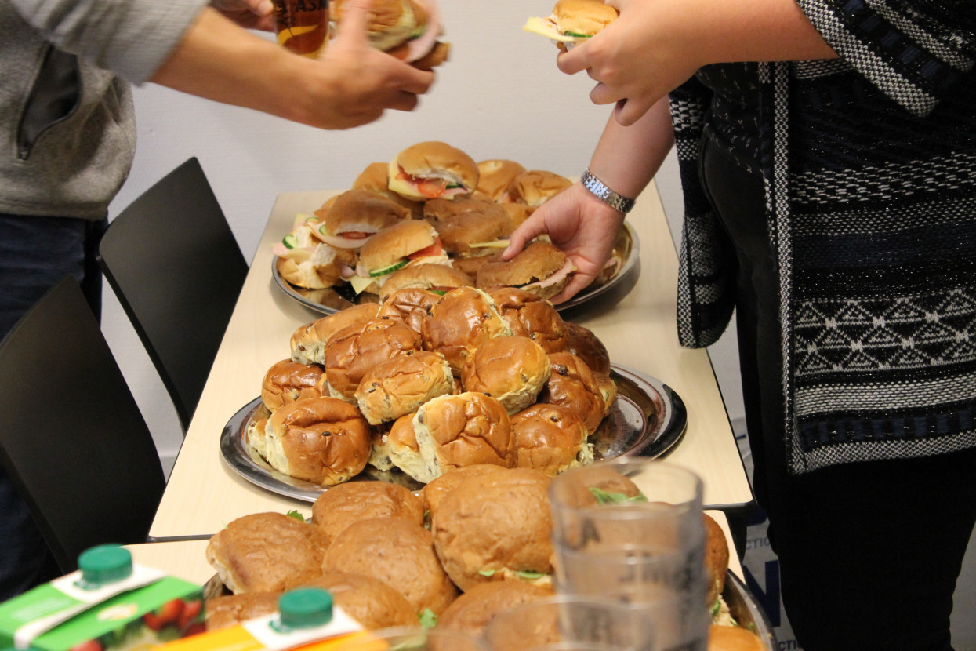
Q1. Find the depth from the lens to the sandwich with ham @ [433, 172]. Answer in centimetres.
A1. 179.6 centimetres

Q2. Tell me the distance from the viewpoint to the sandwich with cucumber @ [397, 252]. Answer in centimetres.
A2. 159.3 centimetres

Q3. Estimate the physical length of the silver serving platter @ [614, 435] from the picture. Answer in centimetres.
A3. 42.1 centimetres

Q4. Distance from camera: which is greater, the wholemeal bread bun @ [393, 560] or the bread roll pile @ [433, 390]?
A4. The bread roll pile

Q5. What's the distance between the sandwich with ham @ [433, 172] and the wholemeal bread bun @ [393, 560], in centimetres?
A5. 90.0 centimetres

